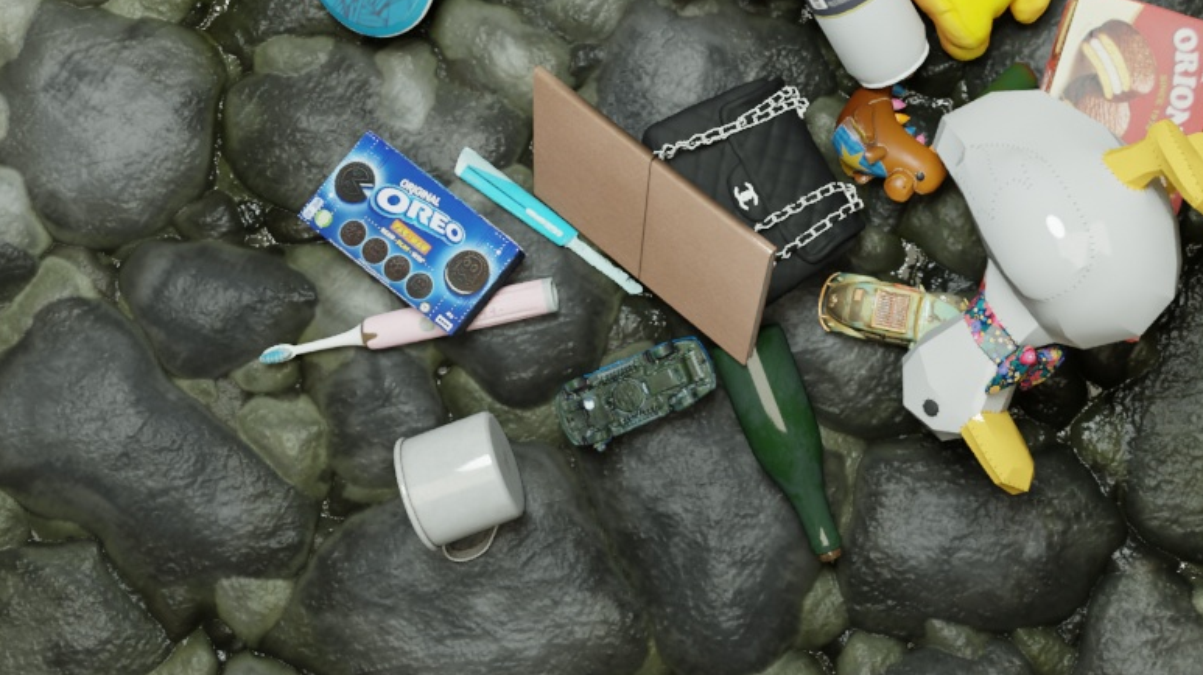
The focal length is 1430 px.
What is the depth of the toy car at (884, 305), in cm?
104.1
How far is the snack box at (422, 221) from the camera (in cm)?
104.2
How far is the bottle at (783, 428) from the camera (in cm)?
103.6
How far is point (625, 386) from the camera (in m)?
1.02
